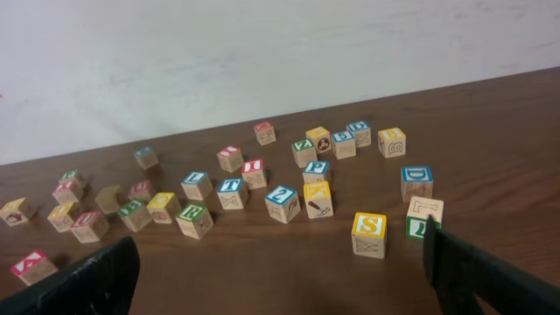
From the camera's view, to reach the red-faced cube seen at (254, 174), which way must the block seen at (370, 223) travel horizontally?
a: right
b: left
b
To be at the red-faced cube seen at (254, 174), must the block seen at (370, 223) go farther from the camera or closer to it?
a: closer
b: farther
b
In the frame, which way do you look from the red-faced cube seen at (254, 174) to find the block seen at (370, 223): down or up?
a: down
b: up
a
